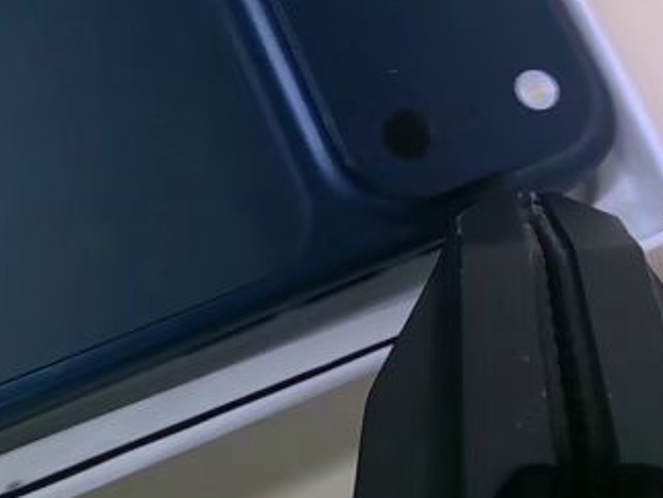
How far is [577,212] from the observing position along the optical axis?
0.09 m

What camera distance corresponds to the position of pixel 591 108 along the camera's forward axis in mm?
114

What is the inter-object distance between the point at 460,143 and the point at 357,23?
0.02 metres

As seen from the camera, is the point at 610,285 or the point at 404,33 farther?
the point at 404,33

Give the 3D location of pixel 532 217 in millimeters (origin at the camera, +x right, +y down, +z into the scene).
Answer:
(22, -3, 87)

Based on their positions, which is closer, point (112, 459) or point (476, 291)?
point (476, 291)

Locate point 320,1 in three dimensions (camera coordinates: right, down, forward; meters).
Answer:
(-0.002, -0.035, 0.113)

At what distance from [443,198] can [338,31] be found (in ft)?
0.09

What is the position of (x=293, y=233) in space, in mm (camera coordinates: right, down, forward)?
(-5, -2, 105)

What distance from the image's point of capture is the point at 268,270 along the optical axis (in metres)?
0.10

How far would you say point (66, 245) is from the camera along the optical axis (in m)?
0.10

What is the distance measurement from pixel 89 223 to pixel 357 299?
34 mm

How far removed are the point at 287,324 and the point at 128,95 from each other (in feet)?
0.12

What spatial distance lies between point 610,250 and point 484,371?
0.02 meters

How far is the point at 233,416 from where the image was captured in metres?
0.11

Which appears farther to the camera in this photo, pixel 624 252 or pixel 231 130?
pixel 231 130

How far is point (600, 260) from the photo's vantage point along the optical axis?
2.87 inches

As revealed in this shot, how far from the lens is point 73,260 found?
0.332 ft

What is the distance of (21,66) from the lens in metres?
0.11

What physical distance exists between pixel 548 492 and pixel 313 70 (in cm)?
6.9

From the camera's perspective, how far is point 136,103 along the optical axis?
0.11 m
